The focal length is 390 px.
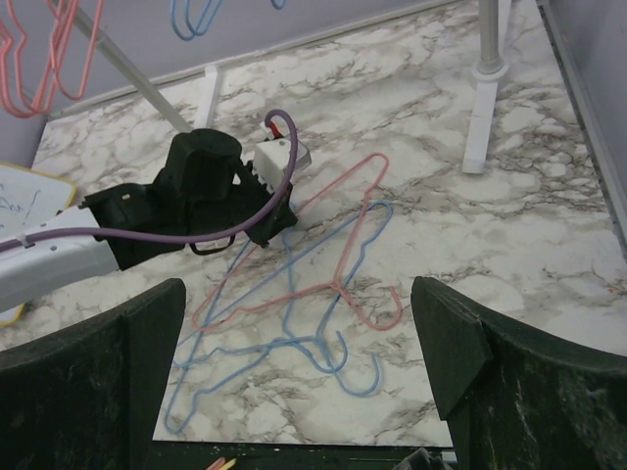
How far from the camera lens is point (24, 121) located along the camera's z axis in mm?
941

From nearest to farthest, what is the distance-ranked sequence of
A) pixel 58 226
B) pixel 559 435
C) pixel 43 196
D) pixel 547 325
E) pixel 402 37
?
pixel 559 435 < pixel 58 226 < pixel 547 325 < pixel 402 37 < pixel 43 196

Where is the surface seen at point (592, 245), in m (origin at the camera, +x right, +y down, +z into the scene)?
(0.344, 0.011, 0.474)

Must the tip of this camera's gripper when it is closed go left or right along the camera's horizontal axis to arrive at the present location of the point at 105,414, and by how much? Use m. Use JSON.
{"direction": "left", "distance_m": 0.043}

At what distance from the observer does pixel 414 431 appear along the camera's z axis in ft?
1.509

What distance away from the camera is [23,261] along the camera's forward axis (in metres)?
0.340

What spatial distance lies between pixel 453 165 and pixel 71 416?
0.574 metres

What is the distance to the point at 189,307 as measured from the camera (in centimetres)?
62.5

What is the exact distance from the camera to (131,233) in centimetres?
37.6

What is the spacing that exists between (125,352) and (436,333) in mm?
90

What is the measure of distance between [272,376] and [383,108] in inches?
18.22

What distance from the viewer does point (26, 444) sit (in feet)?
0.218

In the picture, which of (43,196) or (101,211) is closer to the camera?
(101,211)

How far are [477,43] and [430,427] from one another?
1.960 feet

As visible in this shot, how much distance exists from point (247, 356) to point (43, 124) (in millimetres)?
879

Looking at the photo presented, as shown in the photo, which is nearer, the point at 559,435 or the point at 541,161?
the point at 559,435

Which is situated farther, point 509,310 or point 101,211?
point 509,310

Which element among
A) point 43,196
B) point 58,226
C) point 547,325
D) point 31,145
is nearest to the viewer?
point 58,226

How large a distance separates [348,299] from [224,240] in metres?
0.241

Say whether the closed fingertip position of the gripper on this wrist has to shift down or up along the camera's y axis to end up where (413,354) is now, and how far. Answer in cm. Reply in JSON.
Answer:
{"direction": "down", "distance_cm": 13.3}

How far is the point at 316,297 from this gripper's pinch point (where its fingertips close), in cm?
42.0

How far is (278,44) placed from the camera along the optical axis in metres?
0.798

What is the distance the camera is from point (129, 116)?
865mm

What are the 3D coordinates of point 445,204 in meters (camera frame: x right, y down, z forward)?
(0.187, -0.047, 0.554)

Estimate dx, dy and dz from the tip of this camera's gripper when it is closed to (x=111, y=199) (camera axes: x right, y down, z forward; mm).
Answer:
(-203, -57, 244)

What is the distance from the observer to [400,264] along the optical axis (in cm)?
54.2

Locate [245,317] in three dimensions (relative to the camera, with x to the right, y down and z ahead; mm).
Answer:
(-106, 123, 587)
